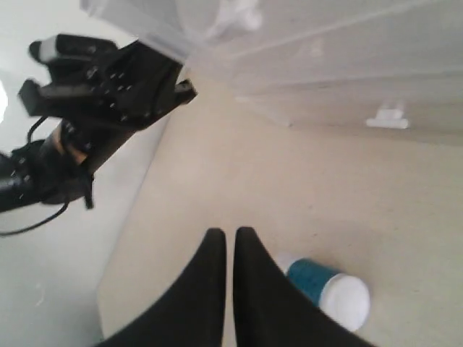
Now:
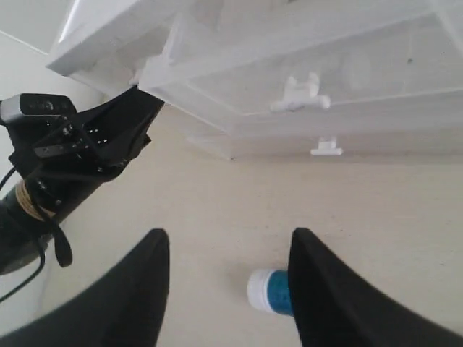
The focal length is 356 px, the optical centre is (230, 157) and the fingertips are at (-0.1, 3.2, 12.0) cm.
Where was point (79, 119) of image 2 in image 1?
[102, 62]
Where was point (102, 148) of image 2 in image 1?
[120, 95]
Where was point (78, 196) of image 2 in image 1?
[109, 144]
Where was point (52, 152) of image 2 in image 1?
[60, 93]
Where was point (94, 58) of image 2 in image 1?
out of view
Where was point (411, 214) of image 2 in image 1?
out of view
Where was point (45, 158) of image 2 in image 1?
[50, 98]
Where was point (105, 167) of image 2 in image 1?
[129, 116]
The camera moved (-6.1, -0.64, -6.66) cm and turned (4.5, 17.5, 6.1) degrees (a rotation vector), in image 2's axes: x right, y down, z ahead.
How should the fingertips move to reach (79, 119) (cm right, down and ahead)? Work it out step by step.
Same point in image 1: (102, 62)
Lens distortion: small
With the camera's turn undone = (102, 62) rotated by (-4.5, -17.5, -6.1) degrees = (-47, 100)
Shift in x = -47 − 79 = -126 px
Pixels from centre = -47 − 230 = -277 px
Depth = (focal length × move right − pixels from centre × move ahead) ÷ shift = (356 × (-6.1) − (-277) × (-6.66)) ÷ (-126) = (-2171.6 − 1844.82) ÷ (-126) = -4016.42 ÷ (-126) = 31.9 cm
Right of the camera = (x − centre x) × depth ÷ focal length = (79 − 230) × 31.9 ÷ 356 = -13.5 cm
Down from the camera = (y − centre y) × depth ÷ focal length = (119 − 157) × 31.9 ÷ 356 = -3.4 cm
Offset = (right, down, depth) − fingertips = (-13.5, -3.4, 31.9) − (-0.1, 3.2, 12.0) = (-13.4, -6.6, 19.9) cm
Between the fingers? no
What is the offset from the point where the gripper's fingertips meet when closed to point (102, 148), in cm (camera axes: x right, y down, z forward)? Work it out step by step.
Same point in image 1: (120, 95)
Lens distortion: small
With the camera's turn undone = (120, 95) rotated by (-4.5, -17.5, -6.1) degrees = (-20, 136)
Shift in x = -20 − 102 = -122 px
Pixels from centre = -20 − 230 = -250 px
Depth = (focal length × move right − pixels from centre × move ahead) ÷ shift = (356 × (-6.1) − (-250) × (-6.66)) ÷ (-122) = (-2171.6 − 1665) ÷ (-122) = -3836.6 ÷ (-122) = 31.4 cm
Right of the camera = (x − centre x) × depth ÷ focal length = (102 − 230) × 31.4 ÷ 356 = -11.3 cm
Down from the camera = (y − centre y) × depth ÷ focal length = (148 − 157) × 31.4 ÷ 356 = -0.8 cm
Offset = (right, down, depth) − fingertips = (-11.3, -0.8, 31.4) − (-0.1, 3.2, 12.0) = (-11.2, -4.0, 19.4) cm
Between the fingers? no
